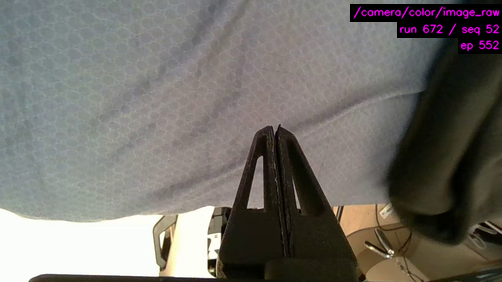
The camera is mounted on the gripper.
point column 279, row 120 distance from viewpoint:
8.7 in.
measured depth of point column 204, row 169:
8.6 in.
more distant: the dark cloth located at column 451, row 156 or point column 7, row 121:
The dark cloth located at column 451, row 156.
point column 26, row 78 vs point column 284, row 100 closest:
Point column 26, row 78.
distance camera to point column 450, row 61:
9.2 in.
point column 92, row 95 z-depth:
6.6 in.
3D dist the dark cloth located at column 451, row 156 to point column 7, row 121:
15.1 in.
